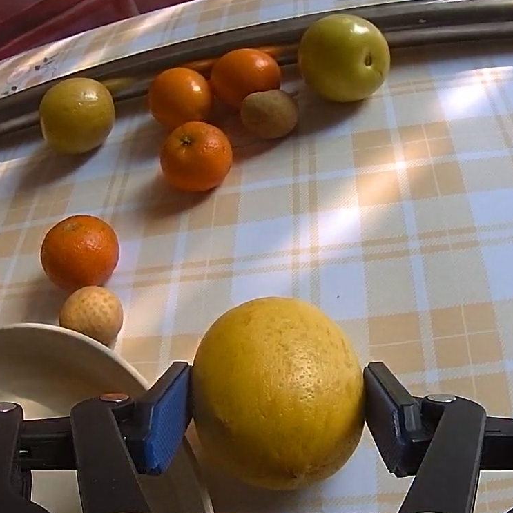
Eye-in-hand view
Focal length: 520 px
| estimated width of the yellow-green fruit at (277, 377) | 44 mm |
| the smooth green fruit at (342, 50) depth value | 244 mm |
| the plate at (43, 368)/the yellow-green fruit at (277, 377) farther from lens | the plate |
